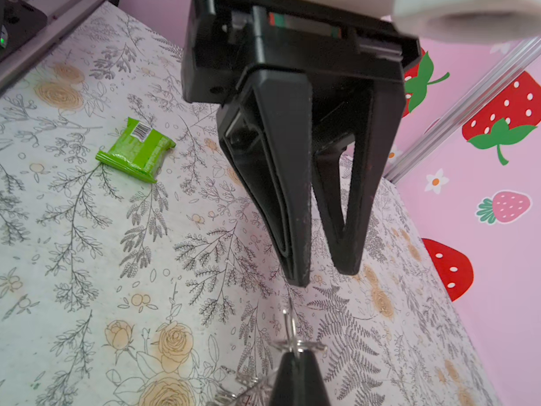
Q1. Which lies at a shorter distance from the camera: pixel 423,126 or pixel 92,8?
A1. pixel 92,8

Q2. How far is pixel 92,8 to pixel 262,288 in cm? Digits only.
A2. 44.8

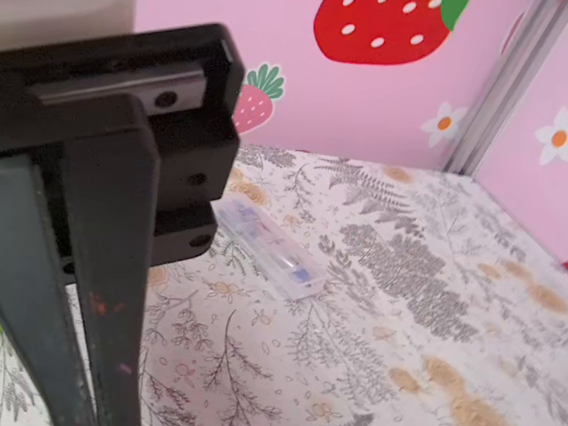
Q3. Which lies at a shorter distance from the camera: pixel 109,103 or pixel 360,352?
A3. pixel 109,103

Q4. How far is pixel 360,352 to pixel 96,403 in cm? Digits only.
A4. 34.0

